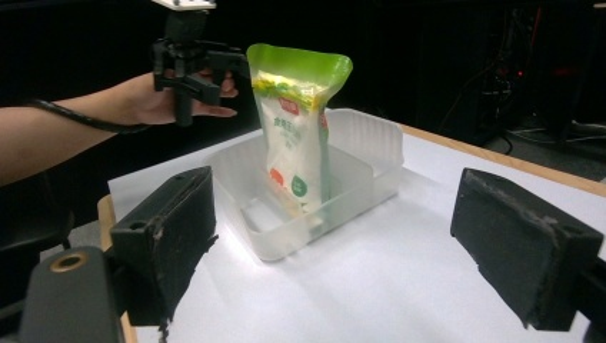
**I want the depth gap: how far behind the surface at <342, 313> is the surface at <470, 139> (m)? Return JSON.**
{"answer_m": 1.30}

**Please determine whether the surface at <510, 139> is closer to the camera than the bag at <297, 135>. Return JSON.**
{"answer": false}

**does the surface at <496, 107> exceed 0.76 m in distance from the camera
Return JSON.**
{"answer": true}

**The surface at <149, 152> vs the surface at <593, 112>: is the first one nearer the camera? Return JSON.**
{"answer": true}

